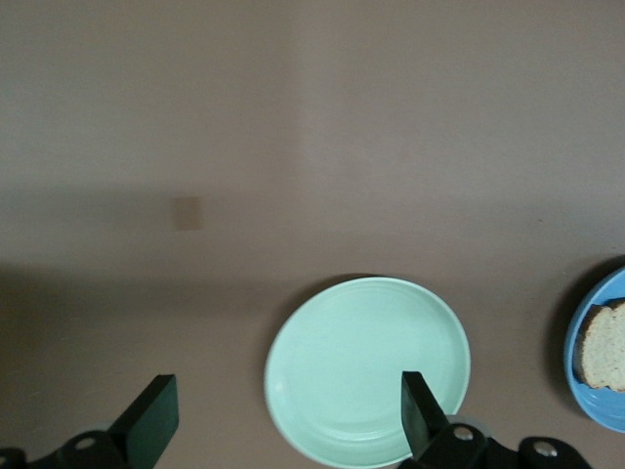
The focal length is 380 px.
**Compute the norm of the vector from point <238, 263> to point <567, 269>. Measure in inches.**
13.5 inches.

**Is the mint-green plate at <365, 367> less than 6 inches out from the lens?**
Nope.

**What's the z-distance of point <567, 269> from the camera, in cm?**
39.8 centimeters.

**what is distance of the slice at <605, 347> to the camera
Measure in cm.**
40.0 centimeters.

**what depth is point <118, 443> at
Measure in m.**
0.110 meters.

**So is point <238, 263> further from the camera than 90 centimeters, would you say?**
Nope.

